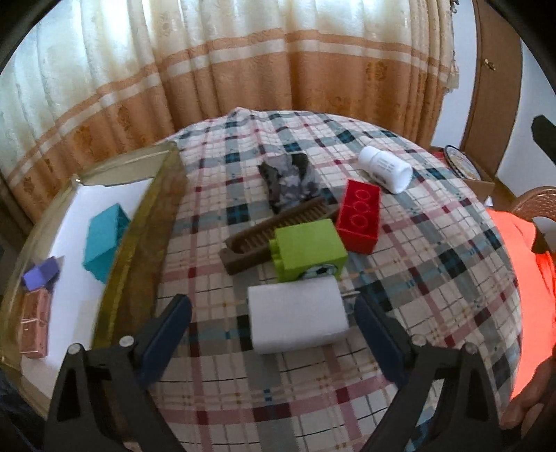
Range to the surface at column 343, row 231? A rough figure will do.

0.14 meters

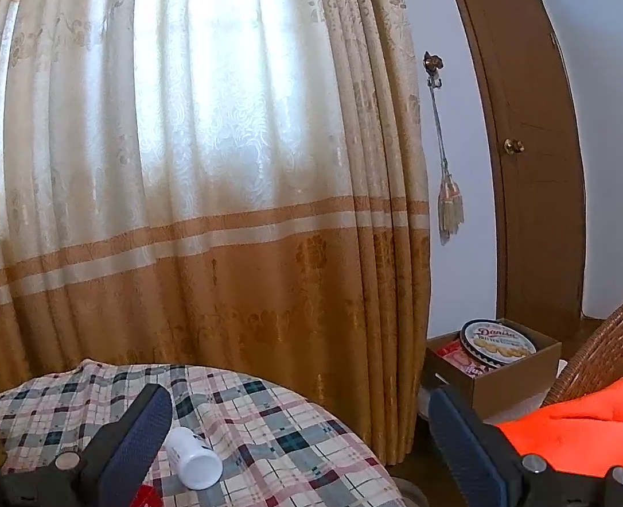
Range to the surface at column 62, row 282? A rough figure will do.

0.52 meters

